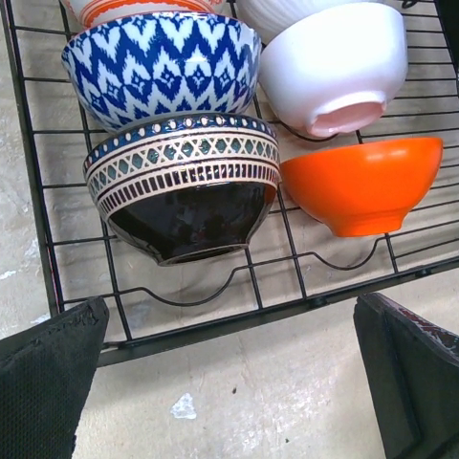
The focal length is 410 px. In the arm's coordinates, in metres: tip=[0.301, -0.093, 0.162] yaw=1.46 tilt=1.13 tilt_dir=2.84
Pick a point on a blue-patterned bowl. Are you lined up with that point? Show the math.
Blue-patterned bowl: pixel (153, 64)
Spot straight below the gripper: (165, 321)
Gap right in the image: about -0.033 m
Gap up in the image: about 0.115 m
Image right, in the arm's axes = (cos(yaw), sin(yaw)) = (cos(1.46), sin(1.46)) = (0.111, 0.994)
Image up, in the arm's axes = (-sin(yaw), cos(yaw)) = (-0.994, 0.111)
Move = gap right * image right + gap up * image up = -0.033 * (0.111, 0.994) + 0.115 * (-0.994, 0.111) = (-0.118, -0.020) m
New position = tip + move = (0.301, -0.093) + (-0.118, -0.020) = (0.183, -0.113) m
Distance to move = sqrt((-0.118)^2 + (-0.020)^2) = 0.120 m
Lined up (within 0.02 m)? 0.120 >= 0.02, so no
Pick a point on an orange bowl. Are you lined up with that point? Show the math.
Orange bowl: pixel (356, 185)
Spot straight below the gripper: (165, 321)
Gap right in the image: about 0.093 m
Gap up in the image: about 0.078 m
Image right, in the arm's axes = (cos(yaw), sin(yaw)) = (cos(1.46), sin(1.46)) = (0.111, 0.994)
Image up, in the arm's axes = (-sin(yaw), cos(yaw)) = (-0.994, 0.111)
Move = gap right * image right + gap up * image up = 0.093 * (0.111, 0.994) + 0.078 * (-0.994, 0.111) = (-0.067, 0.101) m
New position = tip + move = (0.301, -0.093) + (-0.067, 0.101) = (0.234, 0.008) m
Distance to move = sqrt((-0.067)^2 + 0.101^2) = 0.121 m
Lined up (within 0.02 m)? 0.121 >= 0.02, so no
